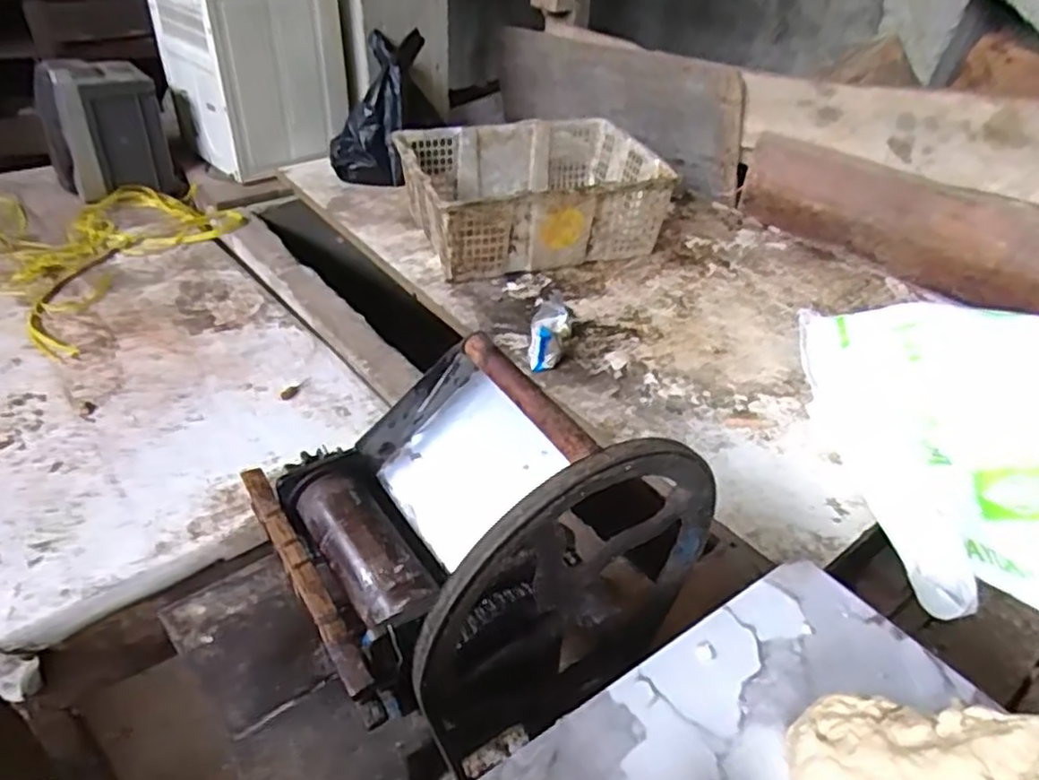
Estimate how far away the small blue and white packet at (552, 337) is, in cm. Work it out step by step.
Opposite edges: (554, 293), (547, 370)
Actual size ≈ 12.1 cm
Apparent size = √((554 − 547)² + (370 − 293)²) = 77 px
Focal length ≈ 700 px
Depth = focal length × actual size ÷ apparent size = 700 × 12.1 ÷ 77 = 110.0 cm
